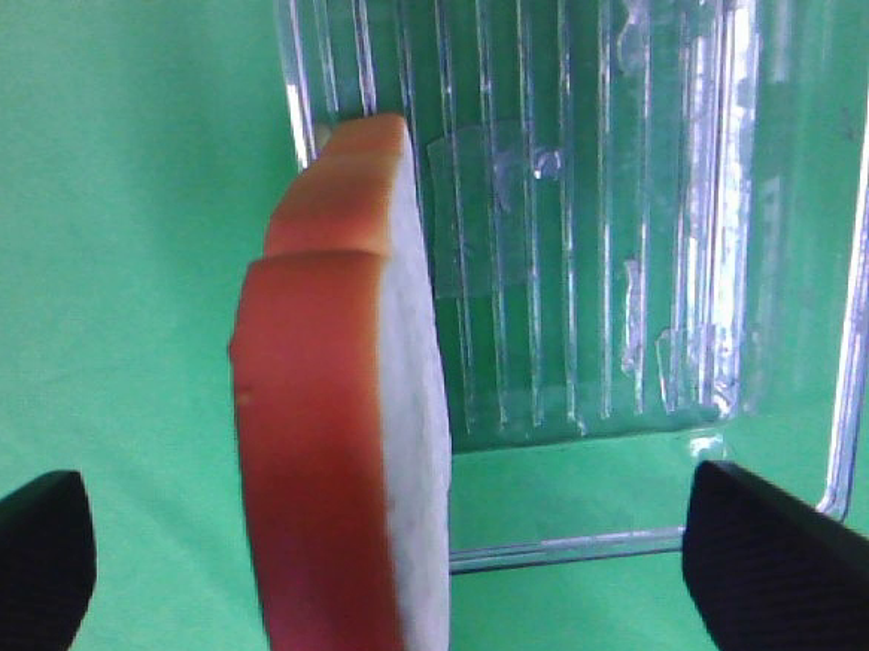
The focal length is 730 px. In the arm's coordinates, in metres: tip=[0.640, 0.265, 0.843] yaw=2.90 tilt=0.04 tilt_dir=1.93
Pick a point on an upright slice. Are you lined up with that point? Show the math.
Upright slice: at (361, 492)
Going straight down, the gripper lands at: (388, 518)
Error right in the image ~ -0.005 m
Error up in the image ~ 0.019 m
Image right, in the arm's axes = (cos(yaw), sin(yaw)) = (cos(2.90), sin(2.90)) = (-0.971, 0.239)
Image up, in the arm's axes = (-sin(yaw), cos(yaw)) = (-0.239, -0.971)
Move = error right * image right + error up * image up = -0.005 * (-0.971, 0.239) + 0.019 * (-0.239, -0.971) = (0.000, -0.020) m
Target = tip + move = (0.640, 0.265) + (0.000, -0.020) = (0.640, 0.245) m
Distance to move = sqrt(0.000**2 + (-0.020)**2) = 0.02000 m
Lined up (within 0.02 m)? 0.02000 >= 0.02, so no
